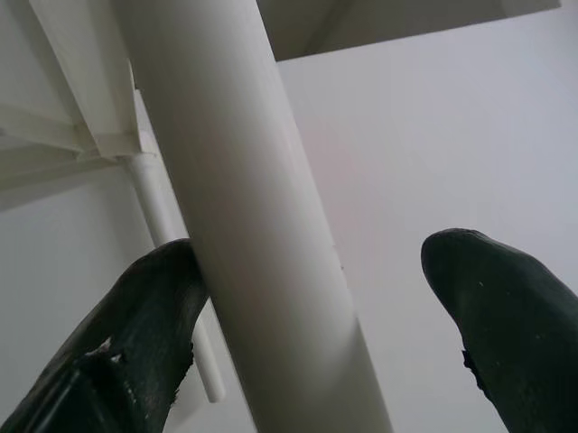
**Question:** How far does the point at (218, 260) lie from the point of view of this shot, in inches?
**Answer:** Close to 2.9 in.

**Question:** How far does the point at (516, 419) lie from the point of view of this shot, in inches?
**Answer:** Close to 2.6 in.

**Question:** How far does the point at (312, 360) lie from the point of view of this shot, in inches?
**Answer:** Close to 2.9 in.

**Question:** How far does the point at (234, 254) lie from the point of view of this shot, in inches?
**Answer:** Close to 2.8 in.

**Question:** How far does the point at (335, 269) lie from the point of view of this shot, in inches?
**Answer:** Close to 3.1 in.

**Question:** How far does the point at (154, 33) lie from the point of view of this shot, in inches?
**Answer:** Close to 2.7 in.

